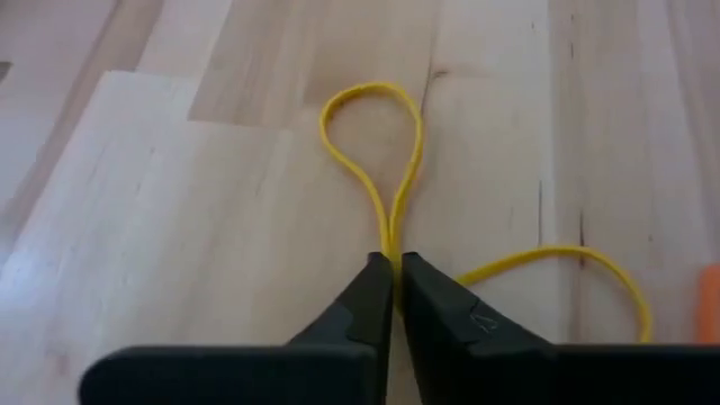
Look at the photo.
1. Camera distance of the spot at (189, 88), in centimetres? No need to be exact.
~14 cm
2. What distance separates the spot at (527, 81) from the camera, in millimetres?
~128 mm
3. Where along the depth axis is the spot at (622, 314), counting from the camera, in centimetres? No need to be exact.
~10 cm
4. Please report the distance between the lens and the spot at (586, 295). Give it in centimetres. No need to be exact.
~10 cm
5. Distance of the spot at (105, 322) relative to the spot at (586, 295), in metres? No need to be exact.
~0.14 m
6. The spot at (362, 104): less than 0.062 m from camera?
no
